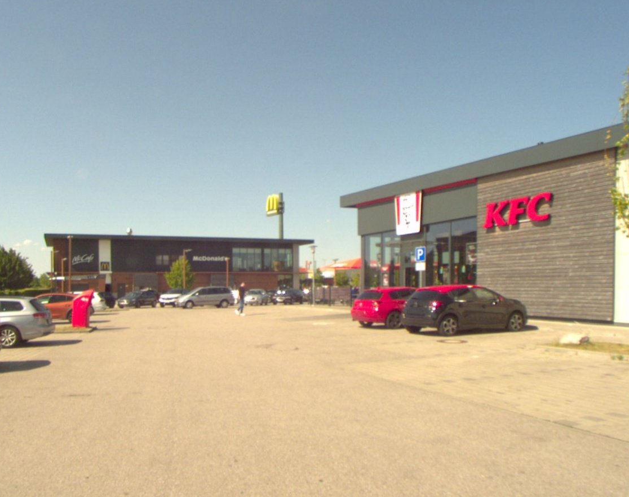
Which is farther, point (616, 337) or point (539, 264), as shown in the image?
point (539, 264)

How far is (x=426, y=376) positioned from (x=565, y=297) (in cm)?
1094

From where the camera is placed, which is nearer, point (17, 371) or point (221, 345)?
point (17, 371)

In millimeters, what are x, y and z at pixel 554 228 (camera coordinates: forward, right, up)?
(19038, 7904, 554)

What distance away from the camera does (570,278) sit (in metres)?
18.4

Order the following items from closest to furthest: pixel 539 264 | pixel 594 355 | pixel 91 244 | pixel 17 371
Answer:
1. pixel 17 371
2. pixel 594 355
3. pixel 539 264
4. pixel 91 244

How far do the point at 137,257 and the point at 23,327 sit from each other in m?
62.4

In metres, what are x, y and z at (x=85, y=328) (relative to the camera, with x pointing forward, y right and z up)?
(18.54, -8.92, -3.07)

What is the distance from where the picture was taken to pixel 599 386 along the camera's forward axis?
28.5 ft

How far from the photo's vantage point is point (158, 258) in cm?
7421

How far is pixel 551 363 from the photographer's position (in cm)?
1097

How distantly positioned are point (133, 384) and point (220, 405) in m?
2.49

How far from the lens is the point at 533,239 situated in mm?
19821

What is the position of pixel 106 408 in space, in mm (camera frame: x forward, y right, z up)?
(6786, -3007, -2280)

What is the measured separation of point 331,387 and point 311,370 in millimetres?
1714

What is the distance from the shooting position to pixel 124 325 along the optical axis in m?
21.6

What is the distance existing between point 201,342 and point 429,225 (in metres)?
13.5

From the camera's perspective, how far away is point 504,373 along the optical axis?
9869mm

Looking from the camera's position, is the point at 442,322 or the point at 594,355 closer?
the point at 594,355

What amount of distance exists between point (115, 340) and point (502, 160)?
50.6ft

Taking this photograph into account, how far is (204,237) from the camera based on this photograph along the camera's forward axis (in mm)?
75893

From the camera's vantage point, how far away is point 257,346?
1407 centimetres

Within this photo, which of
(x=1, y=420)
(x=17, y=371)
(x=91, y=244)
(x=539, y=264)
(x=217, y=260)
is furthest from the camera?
(x=217, y=260)
